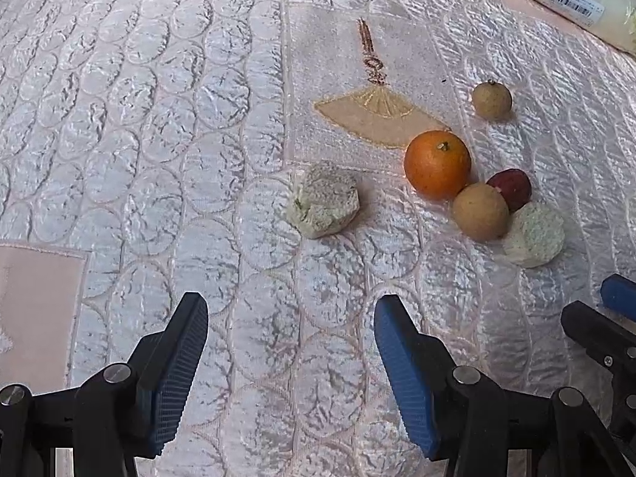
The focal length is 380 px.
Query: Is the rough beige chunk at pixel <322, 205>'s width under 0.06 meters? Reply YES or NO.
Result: YES.
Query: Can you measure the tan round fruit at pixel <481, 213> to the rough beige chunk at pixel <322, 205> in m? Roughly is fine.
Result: 0.07 meters.
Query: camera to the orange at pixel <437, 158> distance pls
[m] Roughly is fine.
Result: 0.16 meters.
